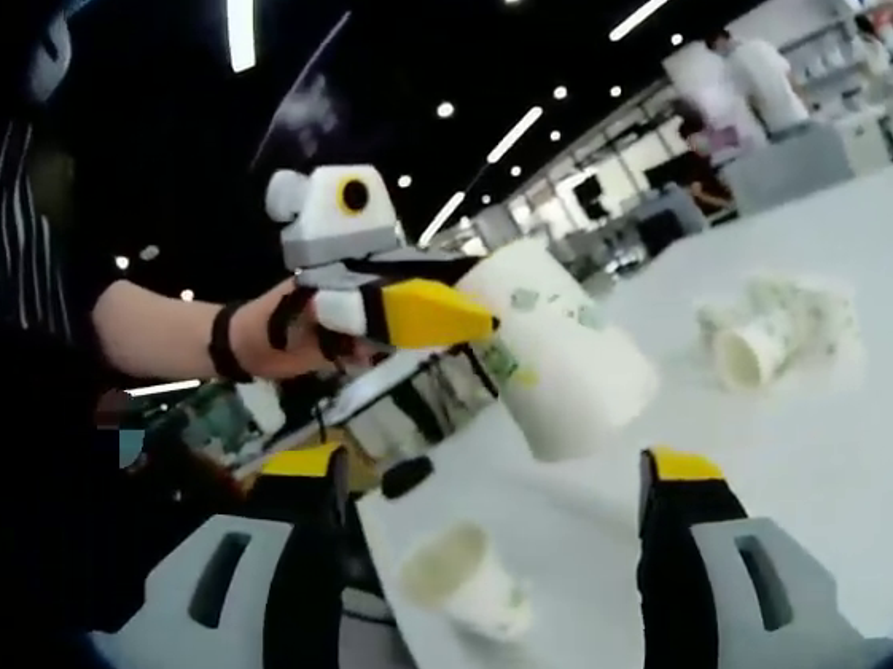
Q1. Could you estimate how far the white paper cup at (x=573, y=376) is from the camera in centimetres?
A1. about 12.8 centimeters

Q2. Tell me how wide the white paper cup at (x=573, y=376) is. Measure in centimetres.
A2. about 5.4 centimeters

